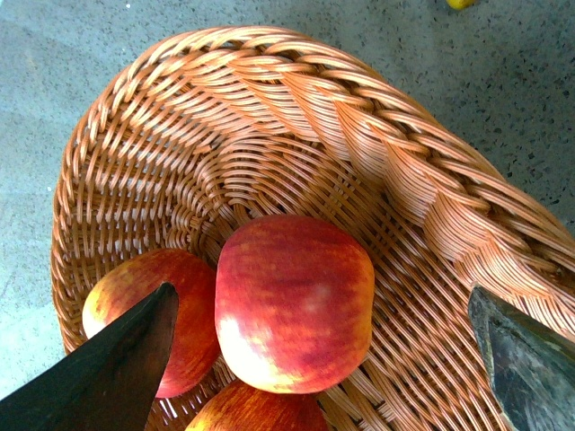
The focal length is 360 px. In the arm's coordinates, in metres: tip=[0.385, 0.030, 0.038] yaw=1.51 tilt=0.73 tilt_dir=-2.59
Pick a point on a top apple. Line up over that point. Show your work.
Top apple: at (296, 301)
Where the gripper would land: (355, 283)
Offset right in the picture: about -0.017 m
Offset up in the picture: about -0.006 m
Picture right, in the arm's axes = (cos(yaw), sin(yaw)) = (cos(1.51), sin(1.51)) = (0.061, 0.998)
Picture up, in the arm's axes = (-sin(yaw), cos(yaw)) = (-0.998, 0.061)
Move = offset right * picture right + offset up * picture up = -0.017 * (0.061, 0.998) + (-0.006) * (-0.998, 0.061) = (0.005, -0.017) m
New position = tip + move = (0.385, 0.030) + (0.005, -0.017) = (0.390, 0.013) m
Length of the move = sqrt(0.005^2 + (-0.017)^2) = 0.018 m
Lined up before the move (within 0.02 m)? 0.018 < 0.02, so yes
